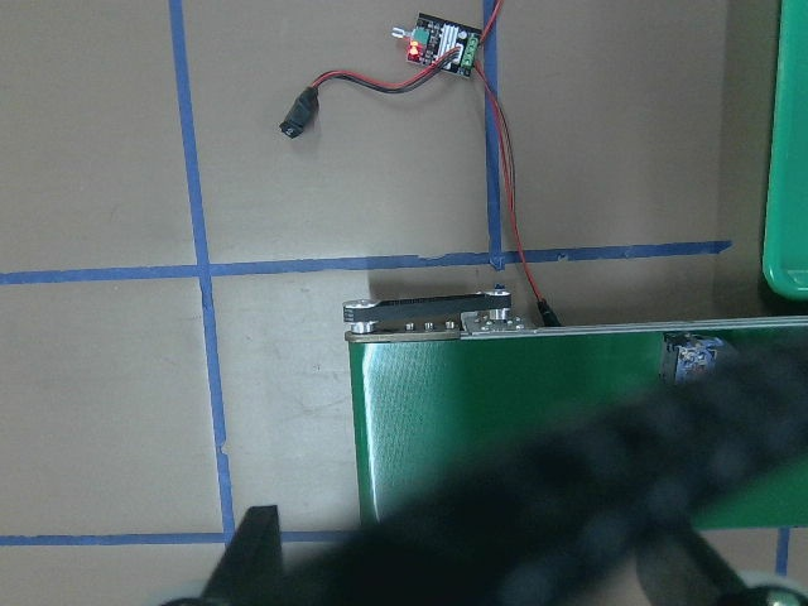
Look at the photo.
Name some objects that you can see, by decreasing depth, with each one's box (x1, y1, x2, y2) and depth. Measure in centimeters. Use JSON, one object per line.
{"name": "small circuit board", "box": [407, 13, 481, 77], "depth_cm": 43.8}
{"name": "green conveyor belt", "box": [348, 321, 808, 528], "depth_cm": 41.8}

